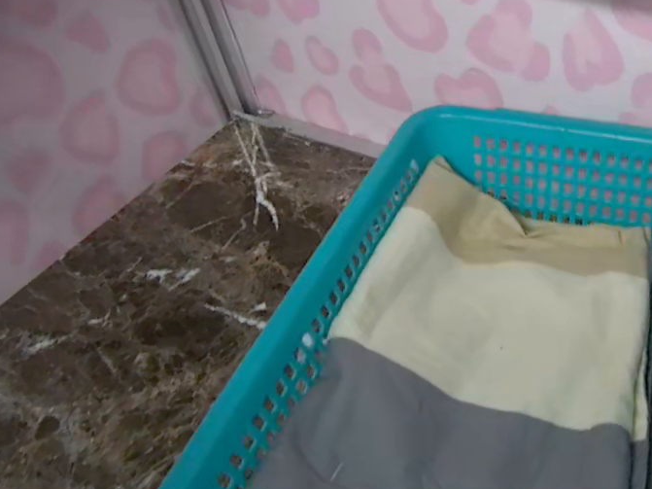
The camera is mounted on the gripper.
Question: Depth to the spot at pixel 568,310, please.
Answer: 41.5 cm

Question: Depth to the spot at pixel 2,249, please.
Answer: 69.1 cm

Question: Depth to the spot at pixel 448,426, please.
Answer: 37.7 cm

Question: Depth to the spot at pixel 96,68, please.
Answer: 70.6 cm

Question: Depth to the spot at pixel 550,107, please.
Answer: 54.3 cm

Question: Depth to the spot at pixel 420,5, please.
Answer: 57.6 cm

